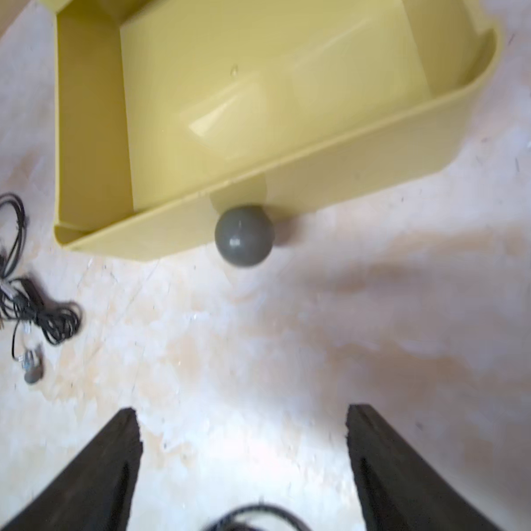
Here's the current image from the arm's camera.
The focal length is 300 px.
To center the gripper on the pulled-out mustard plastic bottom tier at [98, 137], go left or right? Left.
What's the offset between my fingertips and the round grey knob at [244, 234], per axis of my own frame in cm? Right: 0.0 cm, up: 3.9 cm, forward: 6.1 cm.
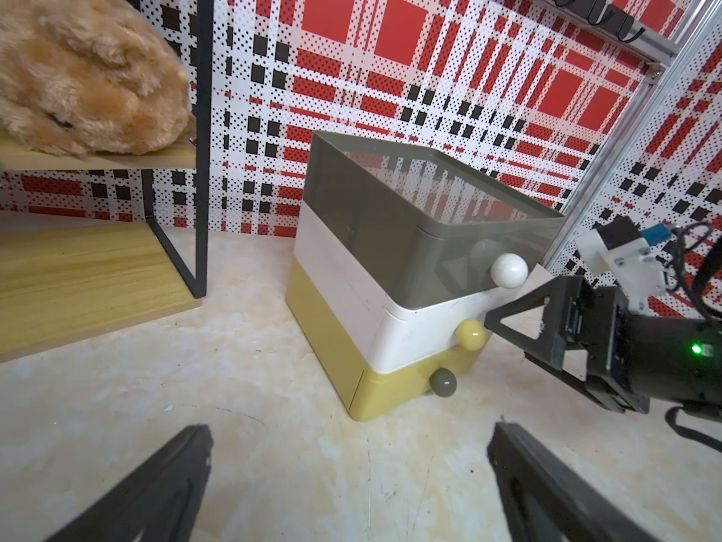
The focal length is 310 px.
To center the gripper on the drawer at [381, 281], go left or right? Right.
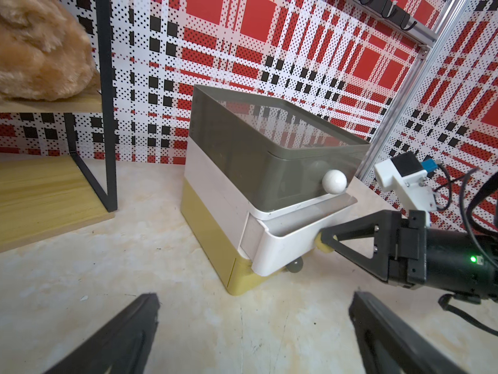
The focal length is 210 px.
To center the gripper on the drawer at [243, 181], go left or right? Left.
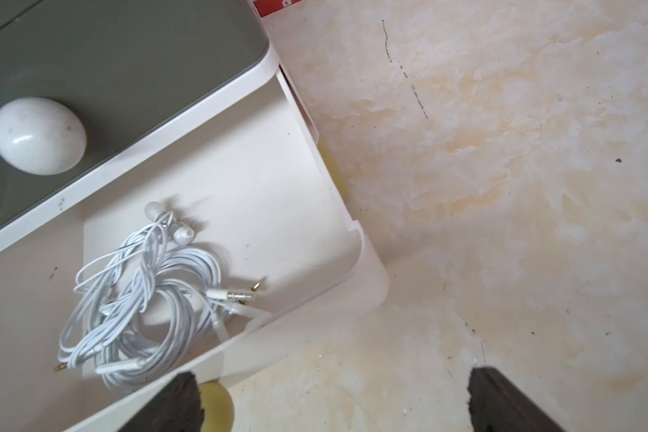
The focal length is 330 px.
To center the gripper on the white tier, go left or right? Left.
